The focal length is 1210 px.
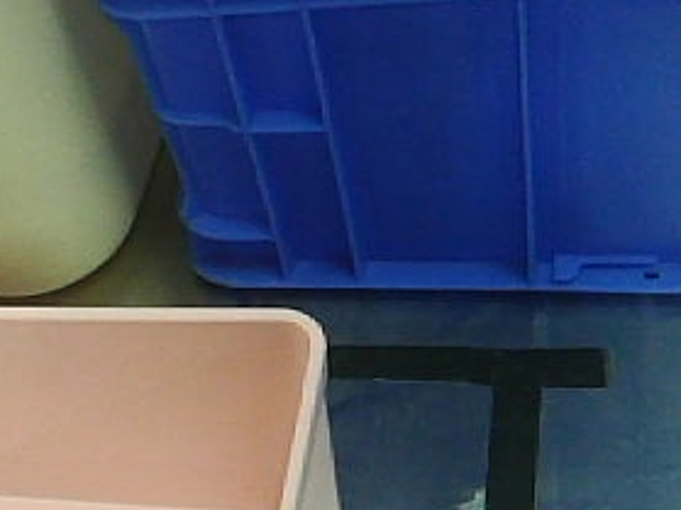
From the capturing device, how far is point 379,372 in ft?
1.50

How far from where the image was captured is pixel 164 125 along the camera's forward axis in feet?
1.48

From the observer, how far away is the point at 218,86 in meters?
0.43

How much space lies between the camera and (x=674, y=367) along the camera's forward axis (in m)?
0.44

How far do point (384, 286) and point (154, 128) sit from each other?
0.14m

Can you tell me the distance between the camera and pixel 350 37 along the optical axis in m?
0.40

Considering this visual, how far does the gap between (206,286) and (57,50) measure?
120 mm

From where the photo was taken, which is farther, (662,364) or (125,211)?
(125,211)

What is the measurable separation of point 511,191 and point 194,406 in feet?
0.47

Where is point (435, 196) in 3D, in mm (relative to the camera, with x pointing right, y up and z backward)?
(34, 21, -448)

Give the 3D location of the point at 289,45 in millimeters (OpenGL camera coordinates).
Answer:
(-18, 70, -409)

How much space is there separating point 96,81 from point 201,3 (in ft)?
0.28

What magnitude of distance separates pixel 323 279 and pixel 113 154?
0.10 metres

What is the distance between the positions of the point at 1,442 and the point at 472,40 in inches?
8.22

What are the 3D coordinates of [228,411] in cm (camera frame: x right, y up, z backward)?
(-3.6, -5.0, -37.8)

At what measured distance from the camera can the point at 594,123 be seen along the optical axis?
414 mm

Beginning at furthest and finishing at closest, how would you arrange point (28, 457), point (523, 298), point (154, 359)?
point (523, 298)
point (28, 457)
point (154, 359)

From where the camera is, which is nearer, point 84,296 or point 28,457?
point 28,457

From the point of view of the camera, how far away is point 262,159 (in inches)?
17.64

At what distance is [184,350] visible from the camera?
360 mm

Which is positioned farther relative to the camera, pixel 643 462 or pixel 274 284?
pixel 274 284

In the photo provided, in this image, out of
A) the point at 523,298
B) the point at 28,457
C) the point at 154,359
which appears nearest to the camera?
the point at 154,359

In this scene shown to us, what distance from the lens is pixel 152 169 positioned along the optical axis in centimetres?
54.5
